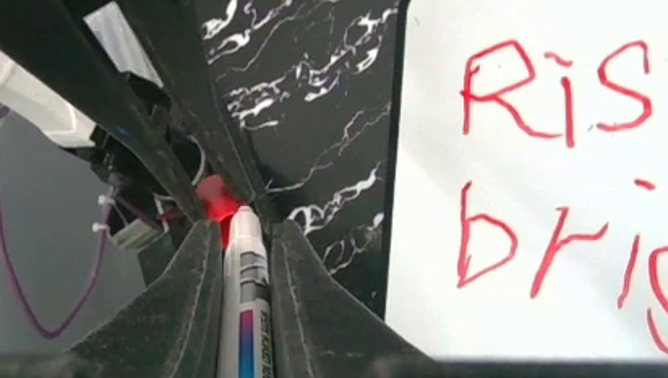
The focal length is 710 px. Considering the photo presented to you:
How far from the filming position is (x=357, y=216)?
0.566 metres

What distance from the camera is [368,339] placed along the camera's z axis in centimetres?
8.6

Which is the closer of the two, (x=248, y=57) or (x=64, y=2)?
(x=64, y=2)

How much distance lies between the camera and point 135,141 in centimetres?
18.9

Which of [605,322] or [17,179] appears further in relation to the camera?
[17,179]

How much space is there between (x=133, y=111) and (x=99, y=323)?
1.680 ft

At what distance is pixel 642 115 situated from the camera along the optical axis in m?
0.337

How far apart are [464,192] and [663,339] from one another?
0.379 feet

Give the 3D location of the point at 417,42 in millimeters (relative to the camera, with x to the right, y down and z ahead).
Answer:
(45, -79, 384)

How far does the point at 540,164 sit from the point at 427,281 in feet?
0.311

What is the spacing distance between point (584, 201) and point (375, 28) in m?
0.313

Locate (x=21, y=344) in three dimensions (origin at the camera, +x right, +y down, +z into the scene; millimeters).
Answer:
(-312, 156, 683)

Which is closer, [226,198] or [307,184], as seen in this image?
[226,198]

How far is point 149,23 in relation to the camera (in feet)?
0.554

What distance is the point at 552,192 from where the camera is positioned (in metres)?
0.366

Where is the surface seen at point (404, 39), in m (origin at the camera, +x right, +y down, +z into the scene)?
(0.038, -0.082, 0.387)

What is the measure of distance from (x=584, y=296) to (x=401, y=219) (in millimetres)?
103

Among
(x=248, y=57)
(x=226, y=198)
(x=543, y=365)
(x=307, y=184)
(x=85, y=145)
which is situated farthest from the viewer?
(x=248, y=57)

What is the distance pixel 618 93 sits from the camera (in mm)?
340

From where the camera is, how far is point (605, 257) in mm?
360

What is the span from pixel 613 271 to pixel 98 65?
0.921ft

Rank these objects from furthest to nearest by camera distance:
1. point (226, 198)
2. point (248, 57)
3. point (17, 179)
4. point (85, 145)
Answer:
point (17, 179) → point (248, 57) → point (85, 145) → point (226, 198)

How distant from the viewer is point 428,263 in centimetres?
40.9
